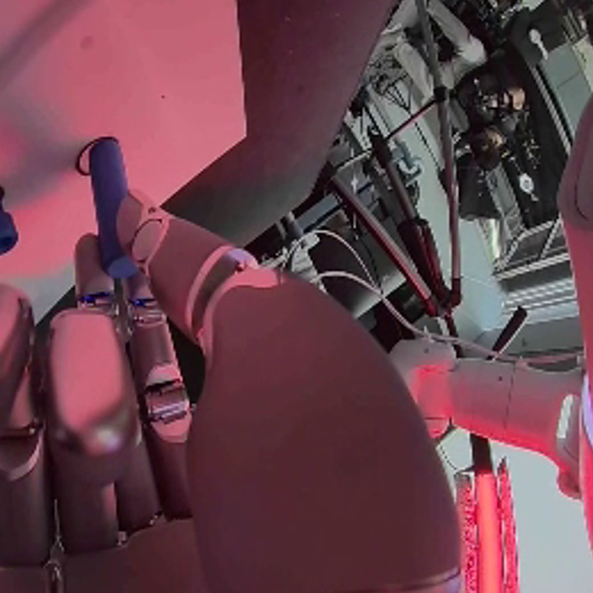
> For this image, determine the depth of the thin blue peg at (106, 201).
10.5 cm or so.
> depth check: point (17, 270) beyond point (482, 407)? Return a boolean.
false
> Checking: how far is the thin blue peg at (106, 201) from point (199, 122)?
8.8 cm or so.
